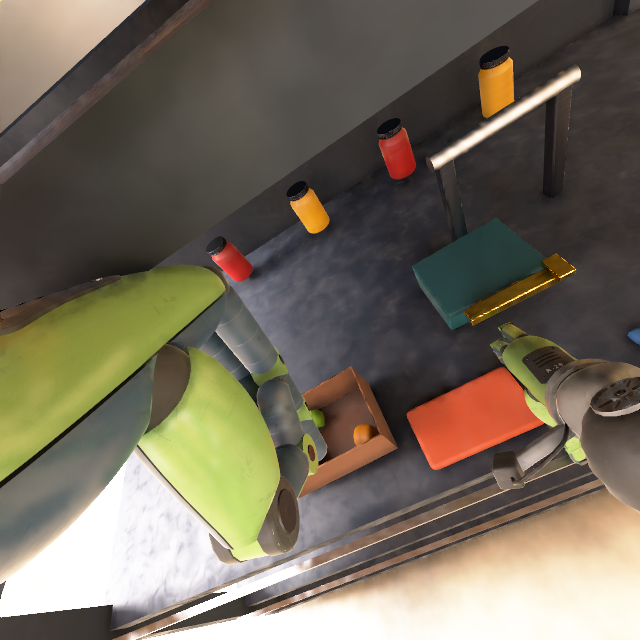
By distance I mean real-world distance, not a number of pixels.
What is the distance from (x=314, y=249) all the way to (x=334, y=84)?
2.581ft

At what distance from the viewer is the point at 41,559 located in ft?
5.087

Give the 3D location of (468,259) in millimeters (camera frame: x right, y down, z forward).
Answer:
(244, -99, 529)

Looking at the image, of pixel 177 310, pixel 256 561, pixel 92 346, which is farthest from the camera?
pixel 256 561

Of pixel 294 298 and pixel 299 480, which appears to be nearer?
pixel 299 480

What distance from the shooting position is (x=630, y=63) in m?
0.676

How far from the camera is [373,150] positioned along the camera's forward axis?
0.874 meters

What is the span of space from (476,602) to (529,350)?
2.652 ft

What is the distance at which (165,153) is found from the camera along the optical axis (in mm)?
77

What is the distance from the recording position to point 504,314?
1.699 feet

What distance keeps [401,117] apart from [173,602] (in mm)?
1123

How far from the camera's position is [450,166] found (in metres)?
0.493

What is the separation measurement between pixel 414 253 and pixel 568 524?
753mm

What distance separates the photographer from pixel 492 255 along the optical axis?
51.2 centimetres

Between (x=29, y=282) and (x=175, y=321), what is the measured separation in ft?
0.151

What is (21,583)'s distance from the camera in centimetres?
152.8

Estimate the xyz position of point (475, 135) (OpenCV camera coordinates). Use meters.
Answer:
(0.227, -0.269, 0.470)

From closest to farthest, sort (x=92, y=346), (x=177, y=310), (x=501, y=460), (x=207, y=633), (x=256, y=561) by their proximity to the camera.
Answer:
1. (x=92, y=346)
2. (x=177, y=310)
3. (x=501, y=460)
4. (x=256, y=561)
5. (x=207, y=633)

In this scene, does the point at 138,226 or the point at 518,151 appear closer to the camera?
the point at 138,226

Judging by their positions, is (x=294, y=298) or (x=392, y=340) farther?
(x=294, y=298)

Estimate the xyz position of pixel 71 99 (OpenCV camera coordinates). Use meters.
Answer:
(-0.503, -0.446, 0.652)

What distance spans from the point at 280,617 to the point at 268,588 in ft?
0.820

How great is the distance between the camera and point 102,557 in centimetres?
138.3
